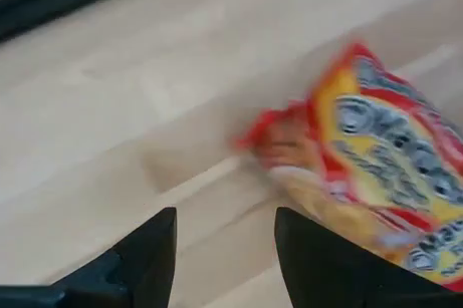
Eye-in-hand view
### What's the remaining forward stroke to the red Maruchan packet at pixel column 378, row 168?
5.2 centimeters

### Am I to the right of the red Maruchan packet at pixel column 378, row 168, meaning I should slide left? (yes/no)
no

